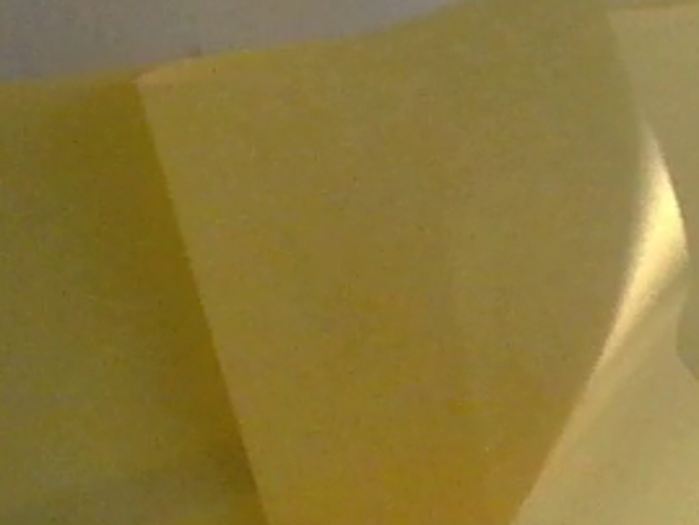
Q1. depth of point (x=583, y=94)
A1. 8.0 cm

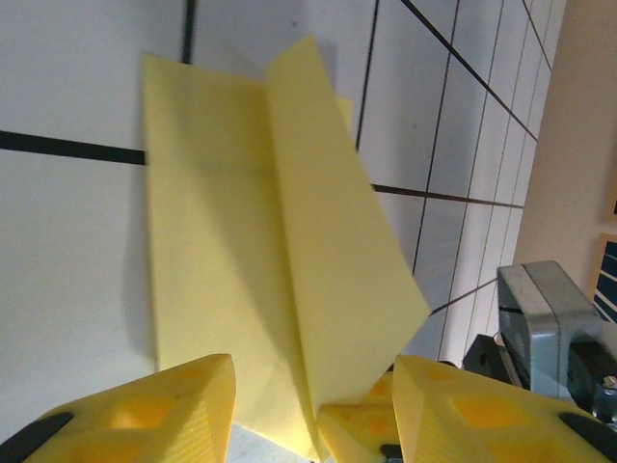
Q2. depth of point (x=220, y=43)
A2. 12.0 cm

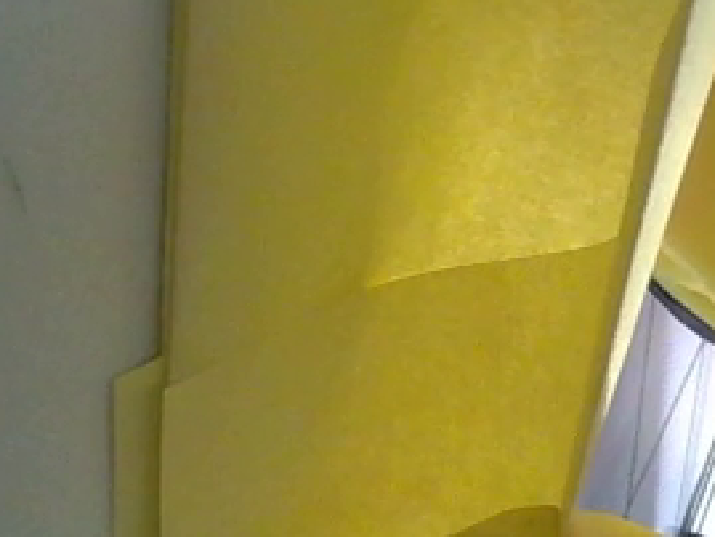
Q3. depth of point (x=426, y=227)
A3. 10.0 cm

